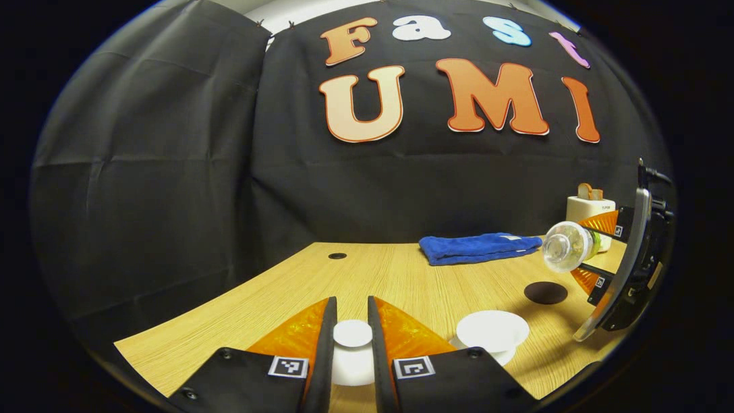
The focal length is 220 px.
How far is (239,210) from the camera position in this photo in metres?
0.688

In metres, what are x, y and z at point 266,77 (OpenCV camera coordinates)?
(-0.460, -0.699, 0.765)

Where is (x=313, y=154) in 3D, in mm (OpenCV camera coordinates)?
(-196, -218, 760)

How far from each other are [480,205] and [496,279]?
0.315 meters

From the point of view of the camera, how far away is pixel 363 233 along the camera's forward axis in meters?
0.757

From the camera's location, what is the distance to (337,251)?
2.298ft

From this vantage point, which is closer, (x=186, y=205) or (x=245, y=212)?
(x=186, y=205)

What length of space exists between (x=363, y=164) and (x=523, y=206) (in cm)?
58.7

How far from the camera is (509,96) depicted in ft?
1.762

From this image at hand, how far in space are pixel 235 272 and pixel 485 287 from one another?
0.748 metres

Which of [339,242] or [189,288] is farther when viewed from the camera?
[339,242]

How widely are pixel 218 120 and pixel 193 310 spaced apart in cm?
67.7

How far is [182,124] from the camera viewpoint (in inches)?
16.82

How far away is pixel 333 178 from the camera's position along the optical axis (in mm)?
752

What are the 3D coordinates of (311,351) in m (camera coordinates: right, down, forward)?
(-0.024, 0.076, 0.076)

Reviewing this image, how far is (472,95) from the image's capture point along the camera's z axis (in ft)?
1.905

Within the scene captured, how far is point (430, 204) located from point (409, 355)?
64.4 centimetres

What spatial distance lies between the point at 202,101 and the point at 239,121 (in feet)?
0.660

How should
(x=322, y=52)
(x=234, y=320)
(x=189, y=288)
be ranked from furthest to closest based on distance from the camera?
(x=322, y=52) → (x=189, y=288) → (x=234, y=320)

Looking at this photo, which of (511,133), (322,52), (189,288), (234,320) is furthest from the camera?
(322,52)

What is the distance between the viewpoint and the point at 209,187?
1.797 ft

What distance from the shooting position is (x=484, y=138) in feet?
1.976

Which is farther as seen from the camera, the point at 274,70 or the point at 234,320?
the point at 274,70
